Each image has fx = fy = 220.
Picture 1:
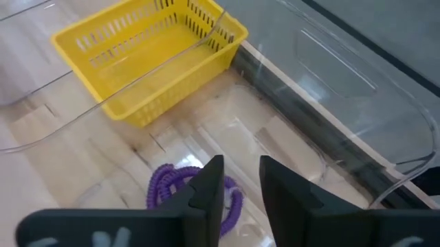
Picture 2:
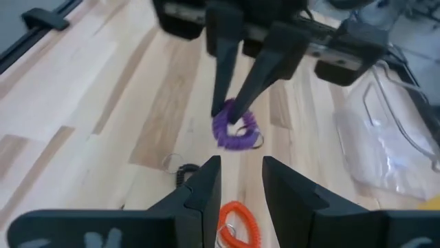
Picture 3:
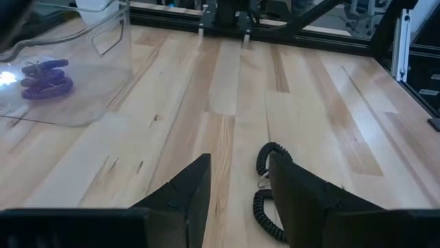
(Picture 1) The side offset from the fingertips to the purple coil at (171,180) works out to 0.056 m left.
